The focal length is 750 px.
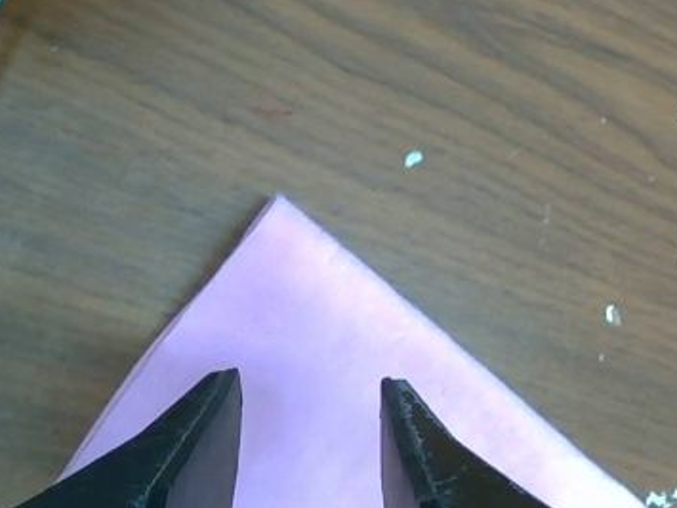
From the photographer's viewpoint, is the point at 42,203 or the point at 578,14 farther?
the point at 578,14

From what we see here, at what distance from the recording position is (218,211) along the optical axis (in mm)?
205

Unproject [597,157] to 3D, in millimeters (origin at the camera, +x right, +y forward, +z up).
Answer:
(84, 241, 31)

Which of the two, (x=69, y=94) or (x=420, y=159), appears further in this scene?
(x=420, y=159)

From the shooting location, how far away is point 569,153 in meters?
0.238

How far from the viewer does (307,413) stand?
0.206 metres

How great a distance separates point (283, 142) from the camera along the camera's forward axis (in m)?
0.211

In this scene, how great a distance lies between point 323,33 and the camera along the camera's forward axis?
0.711 ft

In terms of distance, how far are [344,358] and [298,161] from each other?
0.187 feet

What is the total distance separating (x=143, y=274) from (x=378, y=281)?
2.53 inches

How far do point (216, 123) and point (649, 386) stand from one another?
160 millimetres

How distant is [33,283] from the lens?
0.190m

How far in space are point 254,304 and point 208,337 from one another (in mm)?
15

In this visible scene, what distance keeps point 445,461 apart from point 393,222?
0.414ft

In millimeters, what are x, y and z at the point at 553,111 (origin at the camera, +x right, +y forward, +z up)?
(69, 237, 45)

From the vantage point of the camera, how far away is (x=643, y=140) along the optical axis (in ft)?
0.808

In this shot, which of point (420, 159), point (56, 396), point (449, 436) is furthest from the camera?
point (420, 159)

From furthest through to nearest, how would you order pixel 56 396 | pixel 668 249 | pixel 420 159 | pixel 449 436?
pixel 668 249 > pixel 420 159 > pixel 56 396 > pixel 449 436

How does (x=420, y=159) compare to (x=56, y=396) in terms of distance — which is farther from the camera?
(x=420, y=159)

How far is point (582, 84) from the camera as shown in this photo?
241 mm

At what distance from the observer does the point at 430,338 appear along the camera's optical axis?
21.3cm

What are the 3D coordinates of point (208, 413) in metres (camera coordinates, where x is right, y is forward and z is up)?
(-0.021, 0.119, -0.026)

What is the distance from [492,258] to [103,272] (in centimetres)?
11.3
